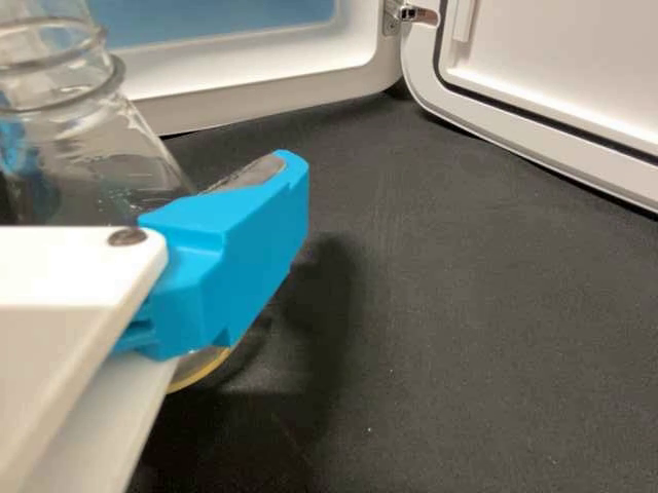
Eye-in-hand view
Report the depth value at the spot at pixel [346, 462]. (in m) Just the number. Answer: 0.147
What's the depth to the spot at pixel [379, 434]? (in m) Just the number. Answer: 0.153
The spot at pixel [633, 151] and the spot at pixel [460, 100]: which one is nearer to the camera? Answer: spot at pixel [633, 151]
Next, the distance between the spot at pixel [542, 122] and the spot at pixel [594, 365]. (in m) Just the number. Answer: 0.130
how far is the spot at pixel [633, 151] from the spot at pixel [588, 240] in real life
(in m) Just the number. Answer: 0.046
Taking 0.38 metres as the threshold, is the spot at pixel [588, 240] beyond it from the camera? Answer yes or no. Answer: no
